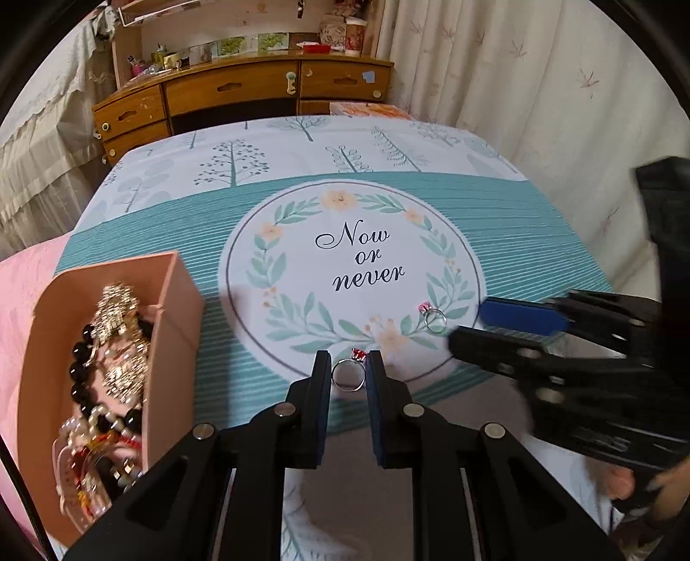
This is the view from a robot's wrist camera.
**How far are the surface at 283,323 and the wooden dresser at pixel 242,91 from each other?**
0.953 m

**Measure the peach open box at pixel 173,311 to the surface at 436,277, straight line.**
0.174 m

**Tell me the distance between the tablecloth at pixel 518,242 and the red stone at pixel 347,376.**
0.225 m

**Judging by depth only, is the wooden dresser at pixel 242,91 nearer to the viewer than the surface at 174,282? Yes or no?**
No

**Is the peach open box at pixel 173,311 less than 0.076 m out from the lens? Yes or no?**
No

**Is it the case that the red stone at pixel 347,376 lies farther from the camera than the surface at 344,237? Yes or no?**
No

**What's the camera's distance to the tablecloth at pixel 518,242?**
0.232 m

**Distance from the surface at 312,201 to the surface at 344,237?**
0.052 m

